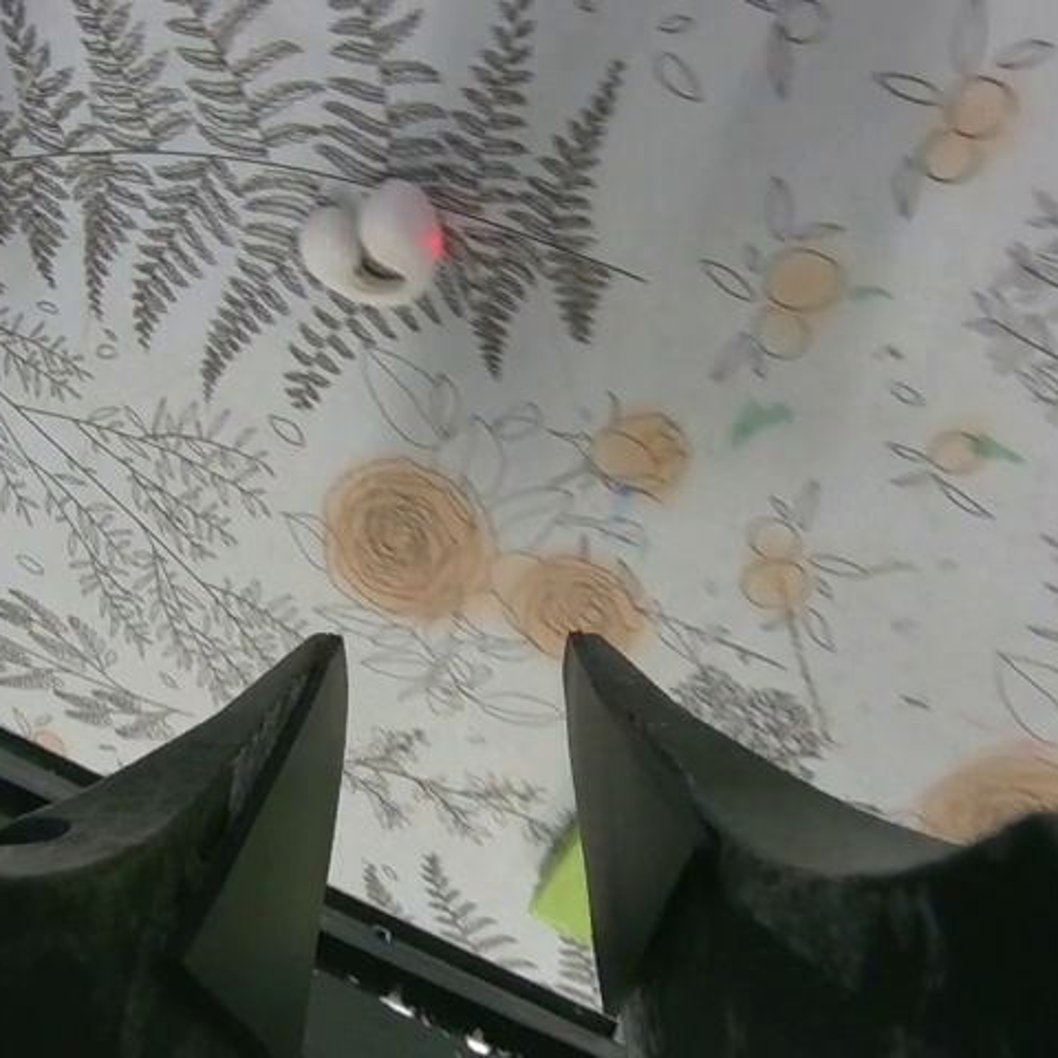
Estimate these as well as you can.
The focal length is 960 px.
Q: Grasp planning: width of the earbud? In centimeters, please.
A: About 2.0 centimetres.
